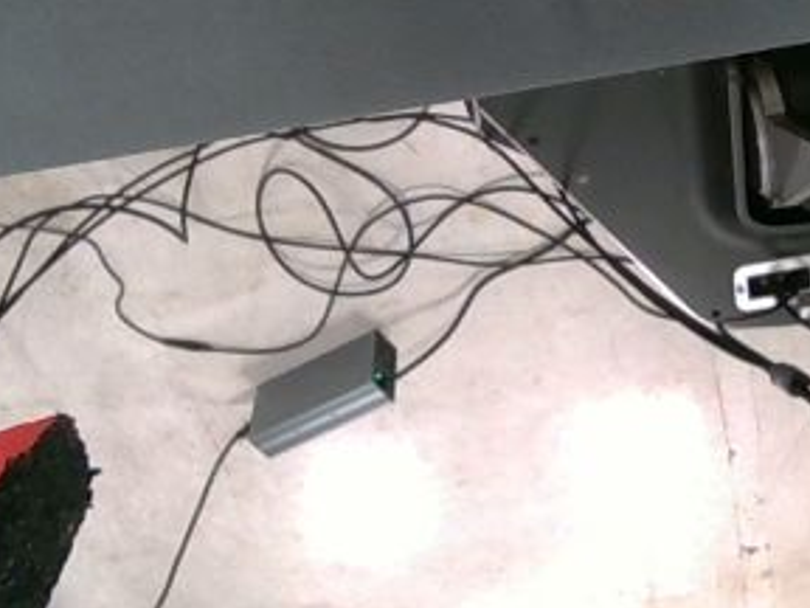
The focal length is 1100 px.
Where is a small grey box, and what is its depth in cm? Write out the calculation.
Pixel: (347, 381)
Opposite edges: (252, 425), (395, 359)
Apparent size = √((395 - 252)² + (425 - 359)²) = 157 px
True size ≈ 19.4 cm
Distance = focal length · true size / apparent size = 1100 · 19.4 / 157 = 135.9 cm
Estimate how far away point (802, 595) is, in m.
1.62
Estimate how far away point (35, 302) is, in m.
1.28
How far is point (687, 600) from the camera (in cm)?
162.0
